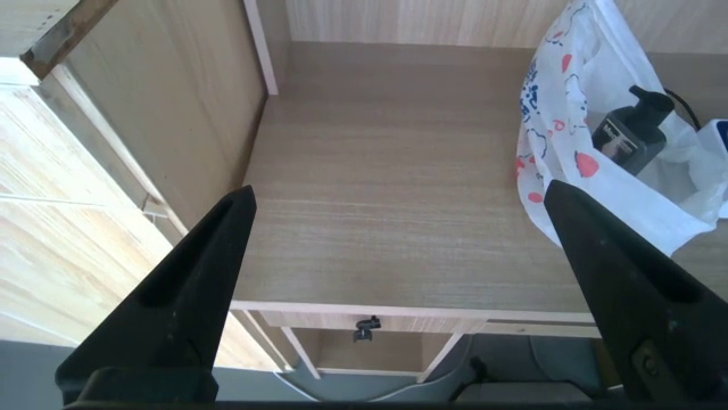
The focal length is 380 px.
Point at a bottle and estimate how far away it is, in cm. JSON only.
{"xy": [628, 137], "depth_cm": 40.9}
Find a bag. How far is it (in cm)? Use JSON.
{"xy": [564, 84], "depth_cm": 41.5}
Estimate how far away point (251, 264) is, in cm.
41.7
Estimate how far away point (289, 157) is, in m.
0.503
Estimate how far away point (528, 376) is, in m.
1.014
